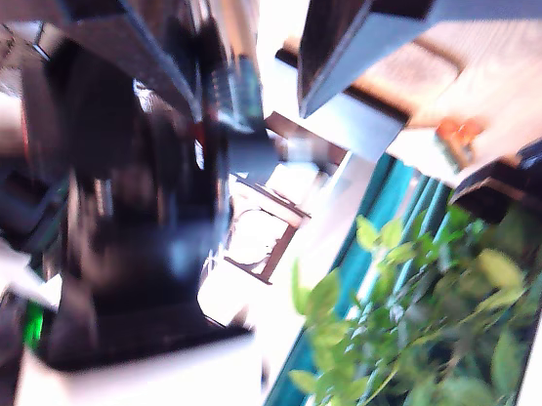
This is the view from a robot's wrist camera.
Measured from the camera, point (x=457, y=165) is 0.700 m away.
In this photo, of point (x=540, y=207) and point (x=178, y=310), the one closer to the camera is point (x=178, y=310).
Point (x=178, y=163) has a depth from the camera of 0.177 m.
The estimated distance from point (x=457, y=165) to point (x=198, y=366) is 0.654 m.
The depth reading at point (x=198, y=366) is 0.136 m.
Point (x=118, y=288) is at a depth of 0.173 m.
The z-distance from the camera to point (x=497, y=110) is 0.551 m.
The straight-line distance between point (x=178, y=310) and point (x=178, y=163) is 0.058 m.
